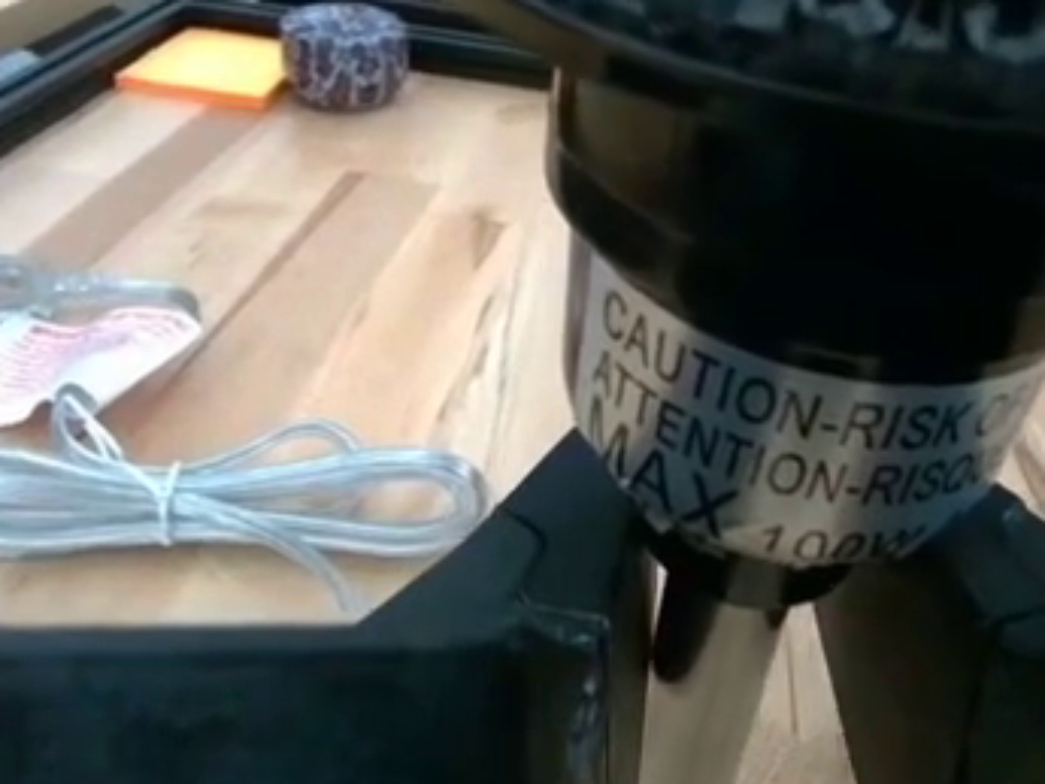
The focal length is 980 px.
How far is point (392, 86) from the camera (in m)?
0.419
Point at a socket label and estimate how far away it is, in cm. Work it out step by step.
Pixel: (804, 467)
Opposite edges: (573, 381), (988, 484)
Apparent size = √((988 − 573)² + (484 − 381)²) = 428 px
Actual size ≈ 3.1 cm
Depth = focal length × actual size ÷ apparent size = 980 × 3.1 ÷ 428 = 7.1 cm
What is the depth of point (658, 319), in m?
0.065
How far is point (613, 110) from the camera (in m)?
0.061
